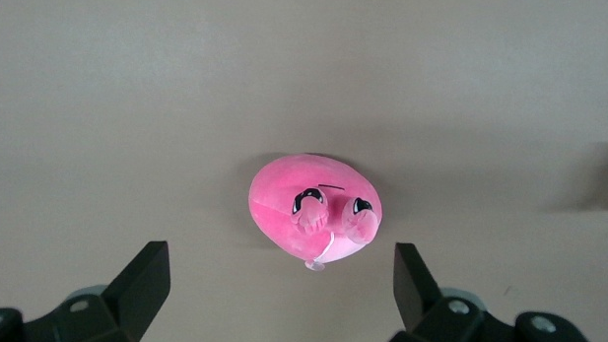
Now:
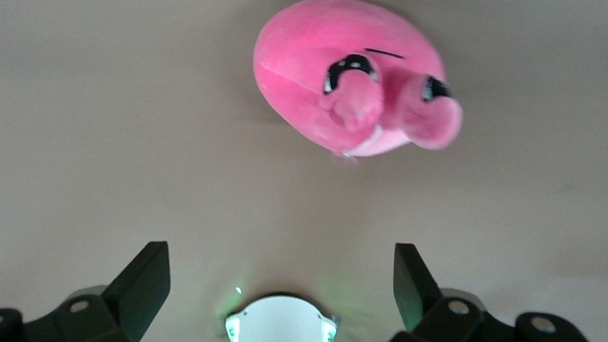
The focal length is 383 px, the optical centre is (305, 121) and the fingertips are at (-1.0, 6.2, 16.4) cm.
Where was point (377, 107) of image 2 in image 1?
[324, 218]
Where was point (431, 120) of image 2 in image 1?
[359, 224]
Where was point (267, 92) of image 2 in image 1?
[258, 219]
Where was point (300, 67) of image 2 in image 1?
[278, 199]
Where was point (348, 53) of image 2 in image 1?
[307, 188]
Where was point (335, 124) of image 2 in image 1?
[302, 234]
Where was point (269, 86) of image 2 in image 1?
[259, 215]
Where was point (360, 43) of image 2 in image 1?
[315, 181]
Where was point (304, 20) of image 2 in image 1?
[280, 169]
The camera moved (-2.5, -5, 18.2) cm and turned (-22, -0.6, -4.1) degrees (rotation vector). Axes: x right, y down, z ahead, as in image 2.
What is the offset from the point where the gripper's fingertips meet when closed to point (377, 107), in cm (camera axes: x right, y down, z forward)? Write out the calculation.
Match in image 1: (324, 218)
Lens distortion: small
Without the rotation = (324, 218) rotated by (22, 0.6, 4.1) degrees = (326, 70)
Shift in x = 326 - 377 = -51 px
Pixels from centre = 326 - 305 = 21 px
Depth = (focal length * move right - pixels from centre * move ahead) / shift = (383 * (-2.5) - 21 * 18.2) / (-51) = (-957.5 - 382.2) / (-51) = -1339.7 / (-51) = 26.3 cm
Right of the camera = (x - centre x) * depth / focal length = (377 - 305) * 26.3 / 383 = 4.9 cm
Down from the camera = (y - centre y) * depth / focal length = (107 - 121) * 26.3 / 383 = -1.0 cm
Offset = (right, down, depth) - fingertips = (4.9, -1.0, 26.3) - (-1.0, 6.2, 16.4) = (5.9, -7.2, 9.9) cm
If I closed now, would that point be between the fingertips? no
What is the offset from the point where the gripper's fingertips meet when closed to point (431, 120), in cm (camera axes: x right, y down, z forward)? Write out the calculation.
Match in image 1: (359, 224)
Lens distortion: small
Without the rotation = (359, 224) rotated by (22, 0.6, 4.1) degrees = (359, 78)
Shift in x = 359 - 431 = -72 px
Pixels from centre = 359 - 305 = 54 px
Depth = (focal length * move right - pixels from centre * move ahead) / shift = (383 * (-2.5) - 54 * 18.2) / (-72) = (-957.5 - 982.8) / (-72) = -1940.3 / (-72) = 26.9 cm
Right of the camera = (x - centre x) * depth / focal length = (431 - 305) * 26.9 / 383 = 8.8 cm
Down from the camera = (y - centre y) * depth / focal length = (120 - 121) * 26.9 / 383 = -0.1 cm
Offset = (right, down, depth) - fingertips = (8.8, -0.1, 26.9) - (-1.0, 6.2, 16.4) = (9.8, -6.3, 10.5) cm
If I closed now, would that point be between the fingertips? no
